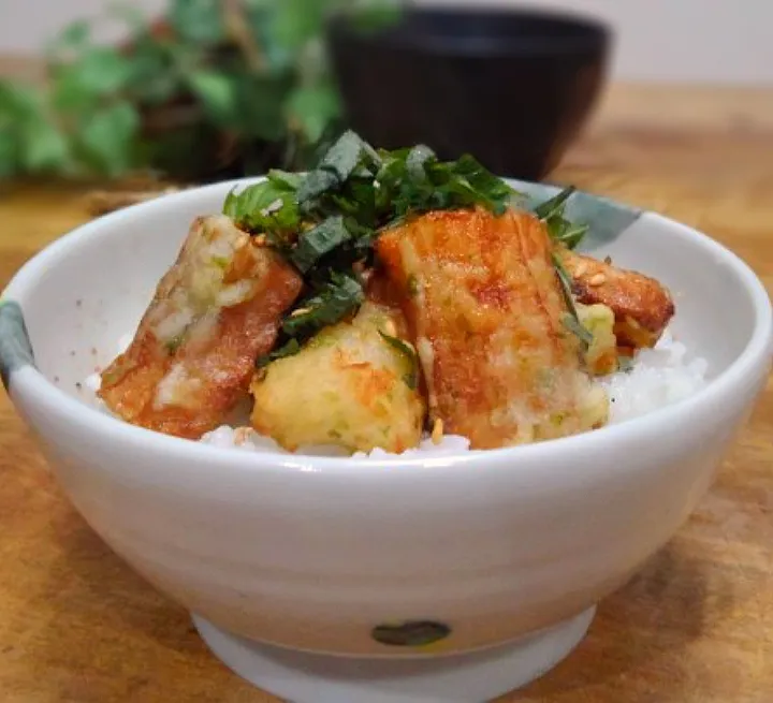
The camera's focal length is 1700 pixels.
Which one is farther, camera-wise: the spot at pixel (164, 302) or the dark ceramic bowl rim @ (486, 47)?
the dark ceramic bowl rim @ (486, 47)
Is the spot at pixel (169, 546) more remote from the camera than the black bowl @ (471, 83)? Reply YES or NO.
NO
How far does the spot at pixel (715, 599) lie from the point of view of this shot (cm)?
approximately 34.2 centimetres
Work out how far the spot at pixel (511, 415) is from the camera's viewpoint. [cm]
approximately 30.0 centimetres
